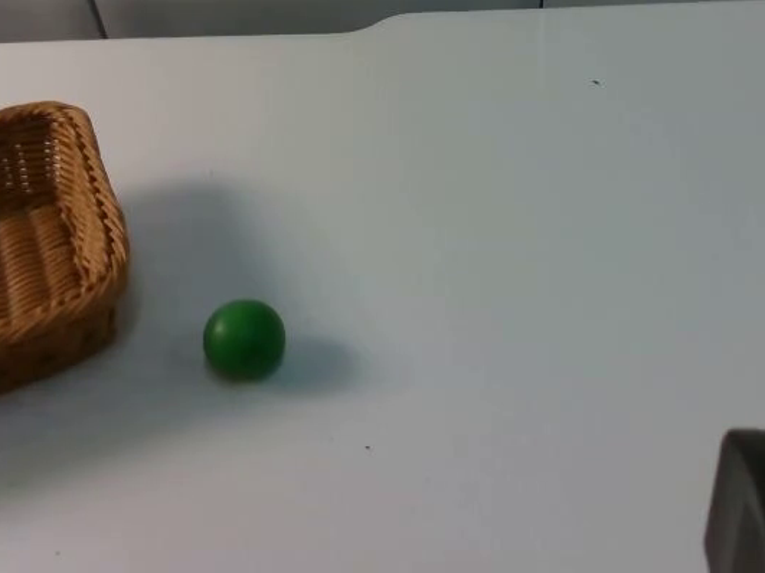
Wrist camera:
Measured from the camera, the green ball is 46.6 centimeters away.
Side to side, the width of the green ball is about 4.2 centimeters.
